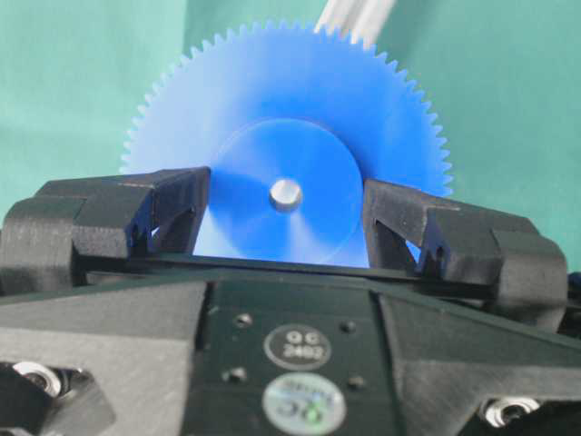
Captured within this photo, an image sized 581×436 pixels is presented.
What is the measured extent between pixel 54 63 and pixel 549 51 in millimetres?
251

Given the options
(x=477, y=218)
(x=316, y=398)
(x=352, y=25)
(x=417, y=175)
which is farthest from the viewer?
(x=352, y=25)

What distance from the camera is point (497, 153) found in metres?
0.308

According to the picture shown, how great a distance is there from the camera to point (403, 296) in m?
0.099

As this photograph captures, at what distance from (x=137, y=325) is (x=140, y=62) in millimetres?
238

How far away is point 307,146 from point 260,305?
0.093m

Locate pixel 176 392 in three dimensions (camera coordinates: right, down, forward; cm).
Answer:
(-1.6, 2.4, 8.4)

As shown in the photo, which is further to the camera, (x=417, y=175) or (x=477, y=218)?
(x=417, y=175)

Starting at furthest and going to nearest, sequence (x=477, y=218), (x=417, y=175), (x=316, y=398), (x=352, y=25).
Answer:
1. (x=352, y=25)
2. (x=417, y=175)
3. (x=477, y=218)
4. (x=316, y=398)

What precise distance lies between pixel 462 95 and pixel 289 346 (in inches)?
9.87

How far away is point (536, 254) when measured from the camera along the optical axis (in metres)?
0.118

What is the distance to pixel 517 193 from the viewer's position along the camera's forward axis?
312mm

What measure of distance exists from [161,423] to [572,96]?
28.8 centimetres

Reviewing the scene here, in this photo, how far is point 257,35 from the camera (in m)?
0.171

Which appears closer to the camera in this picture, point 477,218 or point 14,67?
point 477,218

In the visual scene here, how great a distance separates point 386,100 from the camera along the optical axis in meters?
0.177

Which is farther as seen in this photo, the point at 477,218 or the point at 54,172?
the point at 54,172

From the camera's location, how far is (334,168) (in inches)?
7.04

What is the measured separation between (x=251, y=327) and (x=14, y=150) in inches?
10.52

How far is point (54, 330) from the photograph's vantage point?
0.283ft

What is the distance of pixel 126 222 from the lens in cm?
11.6

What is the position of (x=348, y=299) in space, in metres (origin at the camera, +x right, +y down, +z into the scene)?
(0.010, 0.012, 0.095)

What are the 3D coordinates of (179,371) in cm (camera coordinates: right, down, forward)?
(-1.5, 2.1, 8.4)
